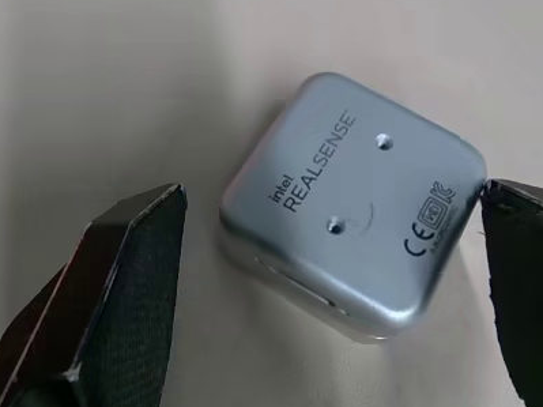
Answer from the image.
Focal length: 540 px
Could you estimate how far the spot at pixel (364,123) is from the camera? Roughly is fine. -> 10 cm
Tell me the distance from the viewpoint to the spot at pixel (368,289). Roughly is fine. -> 9 cm
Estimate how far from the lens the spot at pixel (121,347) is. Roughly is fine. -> 7 cm
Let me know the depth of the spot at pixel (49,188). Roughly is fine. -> 11 cm
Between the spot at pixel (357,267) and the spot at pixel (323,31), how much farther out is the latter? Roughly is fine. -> 5 cm
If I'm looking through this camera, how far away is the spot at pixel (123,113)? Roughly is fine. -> 13 cm
